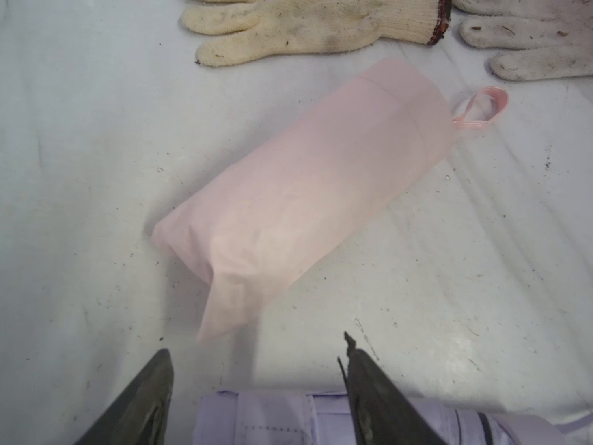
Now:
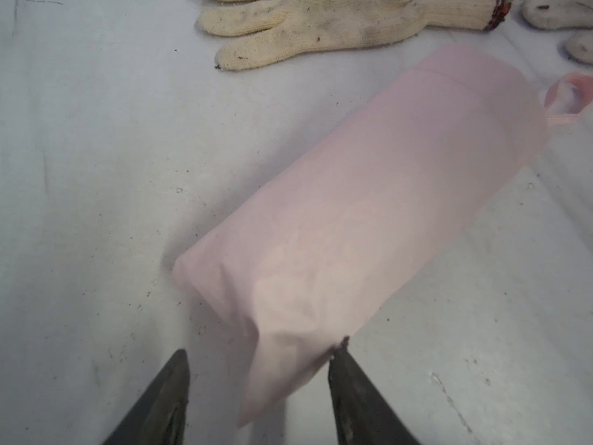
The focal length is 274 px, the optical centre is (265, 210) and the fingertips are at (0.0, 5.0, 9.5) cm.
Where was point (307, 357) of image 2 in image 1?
[252, 294]
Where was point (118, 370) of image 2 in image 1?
[105, 315]
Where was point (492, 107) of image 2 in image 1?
[410, 112]
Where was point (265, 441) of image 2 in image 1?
[237, 367]
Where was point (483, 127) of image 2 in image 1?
[402, 127]
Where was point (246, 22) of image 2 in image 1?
[225, 23]
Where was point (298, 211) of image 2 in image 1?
[253, 186]
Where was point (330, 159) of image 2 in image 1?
[282, 147]
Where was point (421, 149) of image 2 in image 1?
[353, 142]
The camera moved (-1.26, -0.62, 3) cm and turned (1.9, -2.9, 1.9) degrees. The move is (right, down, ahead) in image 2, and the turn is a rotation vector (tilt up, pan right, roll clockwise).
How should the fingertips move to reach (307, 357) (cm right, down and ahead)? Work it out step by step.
In image 1: (252, 294)
Lens distortion: small
Corrected for the turn = (252, 294) rotated by (-1.9, 2.9, -1.9) degrees = (269, 304)
Shift in y = 304 - 357 = -53 px
Pixels from centre = 304 - 210 = 94 px
Depth = (focal length · move down - pixels from centre · move ahead) / shift = (274 · (-0.62) - 94 · 3) / (-53) = (-169.88 - 282) / (-53) = -451.88 / (-53) = 8.5 cm
Right of the camera ≈ 1.3 cm
Down from the camera ≈ 4.3 cm
From the fingertips = (right, down, depth) - fingertips = (1.3, 4.3, 8.5) - (0.0, 5.0, 9.5) = (1.3, -0.7, -1.0) cm
Between the fingers? maybe
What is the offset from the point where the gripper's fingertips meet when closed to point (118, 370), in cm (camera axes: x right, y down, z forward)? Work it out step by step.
In image 1: (105, 315)
Lens distortion: small
Corrected for the turn = (105, 315) rotated by (-1.9, 2.9, -1.9) degrees = (125, 327)
Shift in y = 327 - 370 = -43 px
Pixels from centre = 327 - 210 = 117 px
Depth = (focal length · move down - pixels from centre · move ahead) / shift = (274 · (-0.62) - 117 · 3) / (-43) = (-169.88 - 351) / (-43) = -520.88 / (-43) = 12.1 cm
Right of the camera ≈ -6.5 cm
Down from the camera ≈ 6.7 cm
From the fingertips = (right, down, depth) - fingertips = (-6.5, 6.7, 12.1) - (0.0, 5.0, 9.5) = (-6.5, 1.7, 2.6) cm
Between the fingers? no
